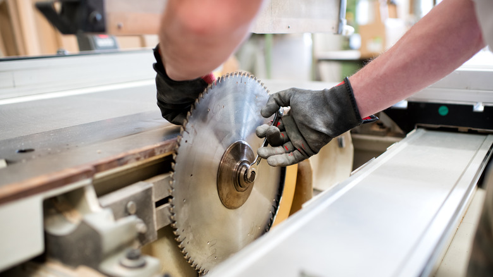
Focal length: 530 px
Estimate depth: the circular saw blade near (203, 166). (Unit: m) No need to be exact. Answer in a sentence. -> The estimated depth of the circular saw blade near (203, 166) from the camera is 0.79 m.
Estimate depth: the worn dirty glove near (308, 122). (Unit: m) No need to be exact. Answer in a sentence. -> The estimated depth of the worn dirty glove near (308, 122) from the camera is 0.84 m.
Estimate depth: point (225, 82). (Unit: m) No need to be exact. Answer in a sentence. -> The estimated depth of point (225, 82) from the camera is 0.80 m.
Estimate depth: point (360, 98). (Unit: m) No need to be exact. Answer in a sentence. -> The estimated depth of point (360, 98) from the camera is 0.85 m.
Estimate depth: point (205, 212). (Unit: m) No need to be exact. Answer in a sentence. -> The estimated depth of point (205, 212) from the camera is 0.81 m.
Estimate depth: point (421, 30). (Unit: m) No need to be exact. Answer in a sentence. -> The estimated depth of point (421, 30) from the camera is 0.80 m.
